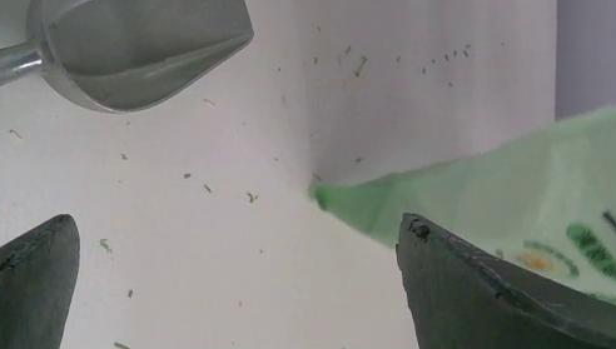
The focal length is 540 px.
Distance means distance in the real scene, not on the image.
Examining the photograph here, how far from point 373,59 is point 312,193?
5.77 inches

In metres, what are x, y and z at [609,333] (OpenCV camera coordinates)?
(0.038, 0.020, 0.073)

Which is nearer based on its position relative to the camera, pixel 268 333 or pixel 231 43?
pixel 231 43

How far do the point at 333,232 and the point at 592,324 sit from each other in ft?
1.19

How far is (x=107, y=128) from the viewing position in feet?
0.94

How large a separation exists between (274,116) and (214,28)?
0.291ft

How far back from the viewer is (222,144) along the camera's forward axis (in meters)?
0.35

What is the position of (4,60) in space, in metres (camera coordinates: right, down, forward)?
(-0.128, -0.048, 0.211)

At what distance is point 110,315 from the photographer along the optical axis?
28.7 cm

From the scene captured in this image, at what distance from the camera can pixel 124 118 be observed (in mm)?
295

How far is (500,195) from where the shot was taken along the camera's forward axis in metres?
0.28

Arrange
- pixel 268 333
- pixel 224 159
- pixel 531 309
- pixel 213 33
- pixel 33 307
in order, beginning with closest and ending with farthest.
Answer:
pixel 531 309, pixel 33 307, pixel 213 33, pixel 224 159, pixel 268 333

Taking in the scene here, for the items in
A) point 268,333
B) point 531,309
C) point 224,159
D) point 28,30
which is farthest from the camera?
point 268,333

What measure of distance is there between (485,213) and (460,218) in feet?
0.05

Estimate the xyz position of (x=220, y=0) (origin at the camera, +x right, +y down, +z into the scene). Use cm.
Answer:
(-5.4, -10.6, 32.2)

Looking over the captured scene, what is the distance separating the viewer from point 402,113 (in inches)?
20.61

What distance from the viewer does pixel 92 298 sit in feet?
0.92

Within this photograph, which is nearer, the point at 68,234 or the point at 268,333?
the point at 68,234

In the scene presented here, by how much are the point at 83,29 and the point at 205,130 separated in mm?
99

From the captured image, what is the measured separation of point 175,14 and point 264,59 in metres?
0.09

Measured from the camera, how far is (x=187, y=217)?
328 mm

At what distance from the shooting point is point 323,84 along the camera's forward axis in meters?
0.43

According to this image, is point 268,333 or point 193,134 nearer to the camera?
point 193,134
